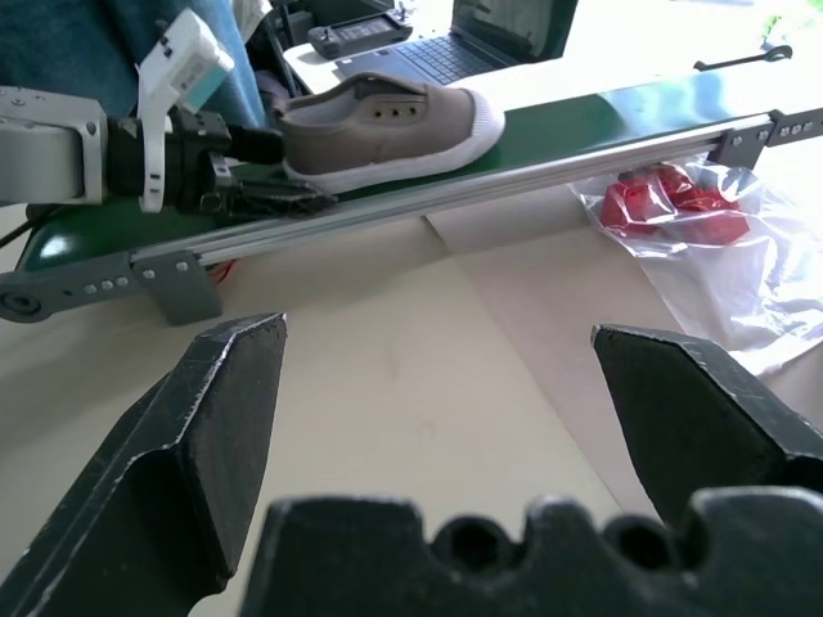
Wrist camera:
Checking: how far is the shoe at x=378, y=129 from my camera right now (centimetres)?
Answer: Roughly 32.6 cm from the viewpoint.
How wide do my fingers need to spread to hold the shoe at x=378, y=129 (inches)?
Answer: 2.6 in wide.
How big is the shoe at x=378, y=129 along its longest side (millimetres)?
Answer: Somewhere around 142 mm.
